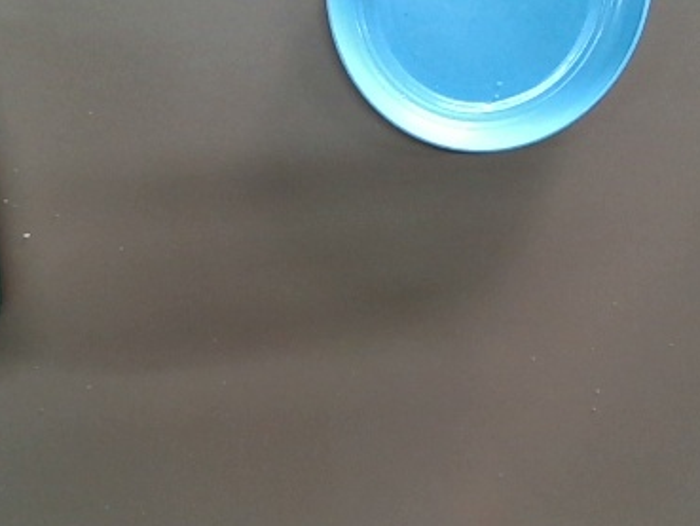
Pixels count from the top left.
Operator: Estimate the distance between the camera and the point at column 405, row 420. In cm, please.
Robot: 57.5 cm
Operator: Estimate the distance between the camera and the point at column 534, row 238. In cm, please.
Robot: 52.7 cm
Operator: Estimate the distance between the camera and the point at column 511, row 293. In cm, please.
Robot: 54.1 cm
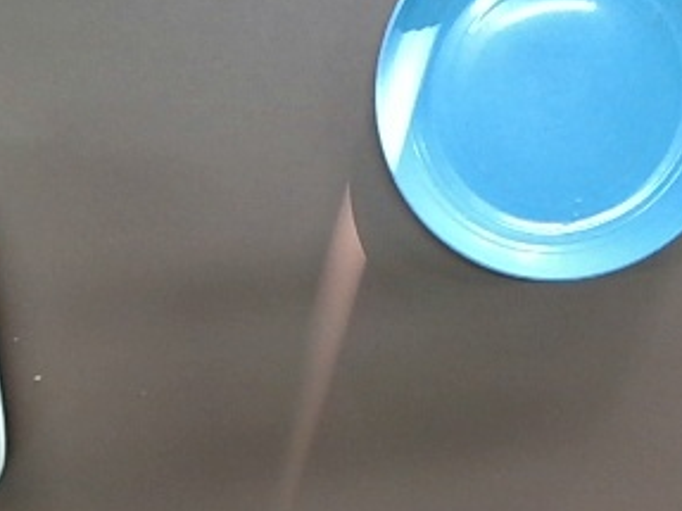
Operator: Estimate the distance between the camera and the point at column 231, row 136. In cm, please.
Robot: 53.2 cm
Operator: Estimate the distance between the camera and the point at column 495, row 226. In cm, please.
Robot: 52.3 cm
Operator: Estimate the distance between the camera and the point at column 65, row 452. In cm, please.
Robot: 57.6 cm
